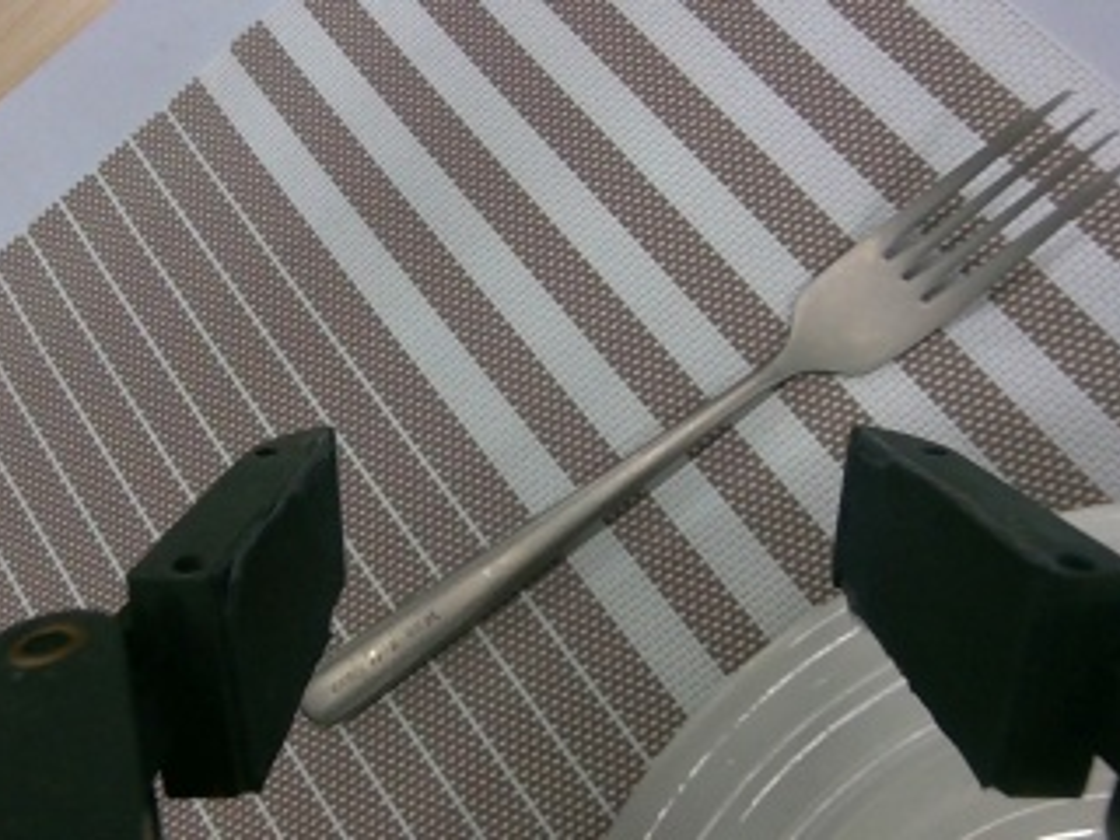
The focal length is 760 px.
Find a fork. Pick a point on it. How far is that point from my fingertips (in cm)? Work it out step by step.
Where the fingertips would meet: pixel (593, 470), depth ≈ 11.4 cm
Fork: pixel (918, 271), depth ≈ 15.8 cm
Ahead = object depth − fingertip depth = 15.8 − 11.4 = 4.4 cm
Right of the fingertips ≈ 7.2 cm
Down from the fingertips ≈ -3.9 cm
Straight-line distance = √(ahead² + right² + down²) = √(4.4² + 7.2² + (-3.9)²) = 9.3 cm
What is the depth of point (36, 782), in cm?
5.2
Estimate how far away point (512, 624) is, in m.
0.16
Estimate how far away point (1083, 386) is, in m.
0.15
